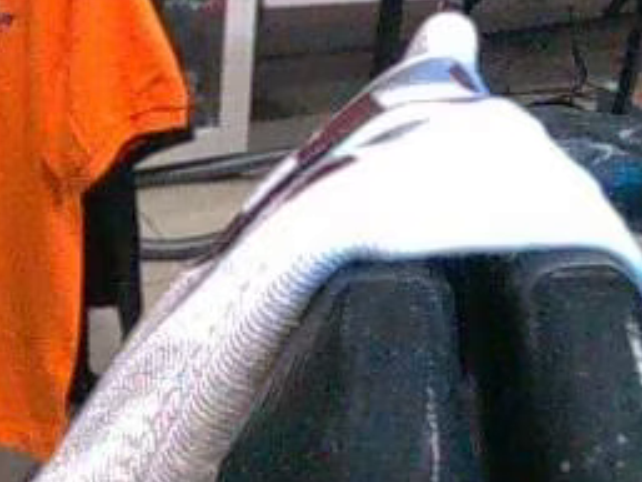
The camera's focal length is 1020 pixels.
Seen from the camera, pixel column 620, row 418 lies at a depth of 6.3 cm.
Seen from the camera, pixel column 8, row 8 lies at a depth of 87.2 cm.
Seen from the camera, pixel column 448, row 310 lies at a depth of 7.2 cm.
Seen from the camera, pixel column 580, row 201 lies at a depth of 7.9 cm.
